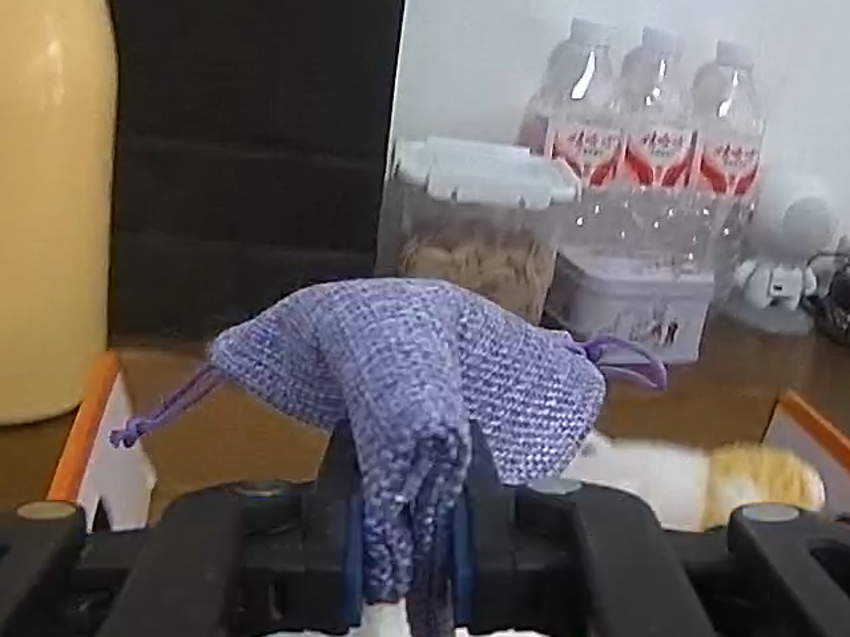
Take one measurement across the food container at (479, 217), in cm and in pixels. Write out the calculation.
Actual size ≈ 11.7 cm
Opposite edges: (388, 191), (557, 244)
Apparent size = √((557 − 388)² + (244 − 191)²) = 177 px
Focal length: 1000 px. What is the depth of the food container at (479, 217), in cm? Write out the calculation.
Depth = focal length × actual size / apparent size = 1000 × 11.7 / 177 = 66.1 cm
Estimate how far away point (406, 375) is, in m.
0.125
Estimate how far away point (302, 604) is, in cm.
9.4
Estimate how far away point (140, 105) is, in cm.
60.6
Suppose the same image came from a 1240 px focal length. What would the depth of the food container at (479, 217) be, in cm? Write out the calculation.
Depth = focal length × actual size / apparent size = 1240 × 11.7 / 177 = 82.0 cm
